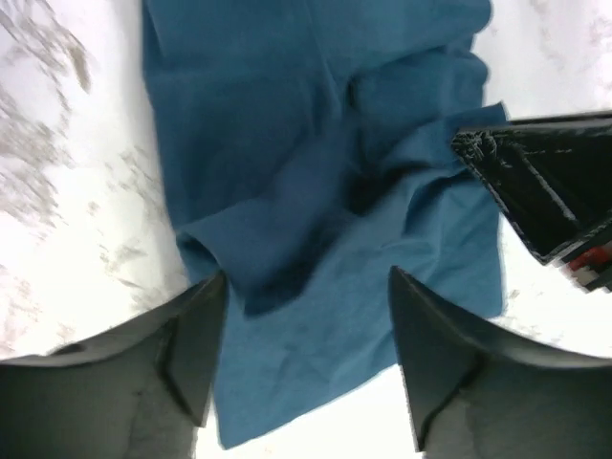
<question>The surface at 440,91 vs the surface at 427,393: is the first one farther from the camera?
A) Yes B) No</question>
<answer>A) Yes</answer>
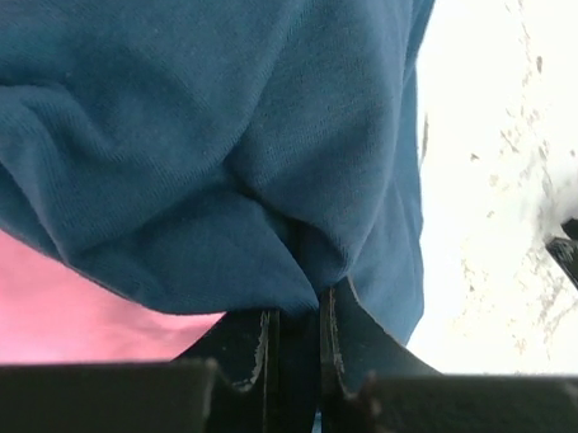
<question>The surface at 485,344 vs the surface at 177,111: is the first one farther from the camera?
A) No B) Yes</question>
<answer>B) Yes</answer>
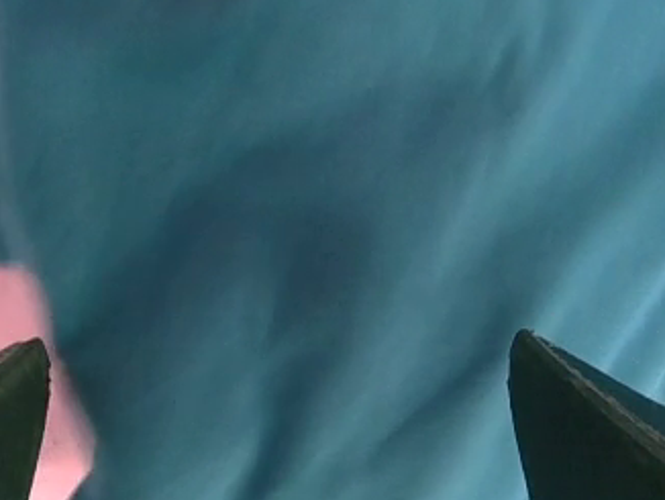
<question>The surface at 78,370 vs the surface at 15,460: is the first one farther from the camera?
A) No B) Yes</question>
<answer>B) Yes</answer>
